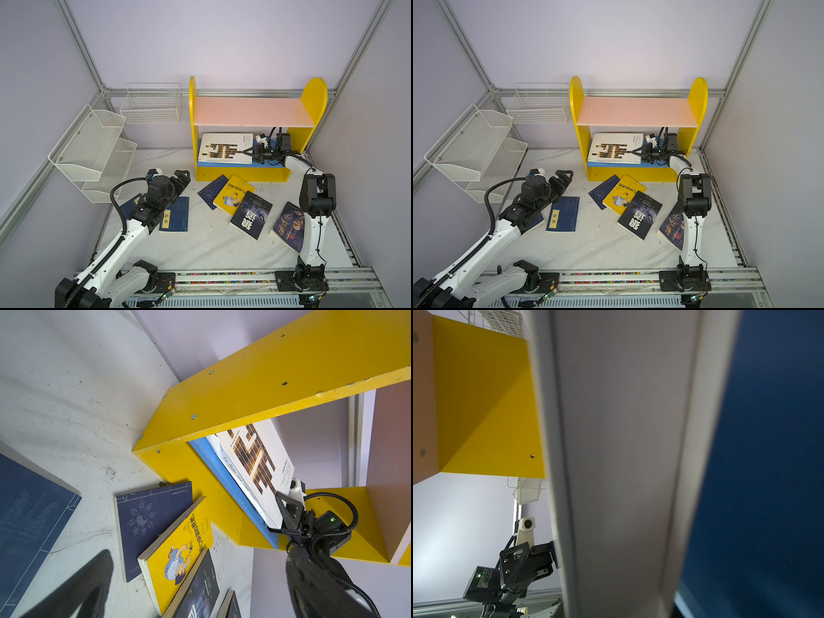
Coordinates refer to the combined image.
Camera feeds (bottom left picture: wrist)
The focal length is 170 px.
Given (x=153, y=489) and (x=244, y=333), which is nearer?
(x=153, y=489)

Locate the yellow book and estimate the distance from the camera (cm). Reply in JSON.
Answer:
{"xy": [180, 550], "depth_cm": 37.1}

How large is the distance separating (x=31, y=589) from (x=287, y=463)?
518 mm

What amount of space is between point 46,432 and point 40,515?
0.10 metres

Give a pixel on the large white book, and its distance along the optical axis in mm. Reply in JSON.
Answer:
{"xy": [261, 465], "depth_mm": 366}

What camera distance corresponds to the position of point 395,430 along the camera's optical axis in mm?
283

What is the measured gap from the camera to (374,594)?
1.892 ft

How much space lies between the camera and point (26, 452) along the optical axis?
0.682 feet

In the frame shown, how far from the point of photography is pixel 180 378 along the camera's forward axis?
20.24 inches

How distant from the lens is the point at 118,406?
12.56 inches

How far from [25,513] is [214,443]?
24.7 centimetres

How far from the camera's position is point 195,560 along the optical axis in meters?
0.42

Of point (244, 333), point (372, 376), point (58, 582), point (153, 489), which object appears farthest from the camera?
point (244, 333)

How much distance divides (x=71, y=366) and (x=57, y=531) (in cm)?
22.7

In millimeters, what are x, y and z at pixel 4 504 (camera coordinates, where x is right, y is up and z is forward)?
(-211, -40, 177)

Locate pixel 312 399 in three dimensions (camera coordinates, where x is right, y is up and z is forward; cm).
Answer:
(10.3, 5.8, 16.9)

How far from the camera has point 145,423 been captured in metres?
0.36

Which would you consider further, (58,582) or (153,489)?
(153,489)

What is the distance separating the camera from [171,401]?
37.2 cm
